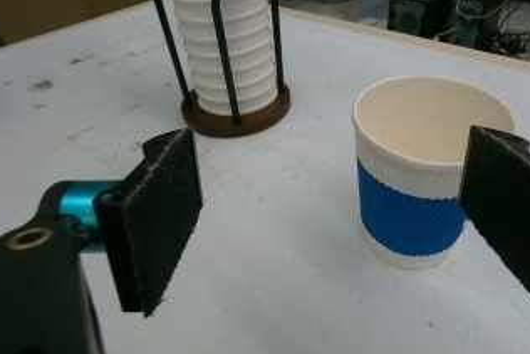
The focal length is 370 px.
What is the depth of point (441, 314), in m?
0.19
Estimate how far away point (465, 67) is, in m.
0.40
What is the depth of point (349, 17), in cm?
235.4
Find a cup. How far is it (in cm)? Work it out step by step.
Position in the image: (416, 113)
Edge pixels: (367, 244), (453, 81)
Size in pixels = sqrt((453 - 367)^2 + (244 - 81)^2) = 184 px
Actual size: about 10.6 cm
Distance = focal length * actual size / size in pixels = 370 * 10.6 / 184 = 21.3 cm
